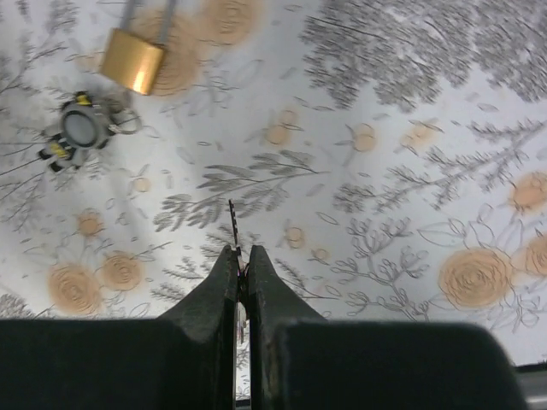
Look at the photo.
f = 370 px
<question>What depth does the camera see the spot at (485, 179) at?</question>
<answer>20.8 cm</answer>
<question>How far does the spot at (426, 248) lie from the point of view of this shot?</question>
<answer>22.1 cm</answer>
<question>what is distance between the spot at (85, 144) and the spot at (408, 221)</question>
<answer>19.0 cm</answer>
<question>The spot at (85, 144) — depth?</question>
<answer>20.3 cm</answer>
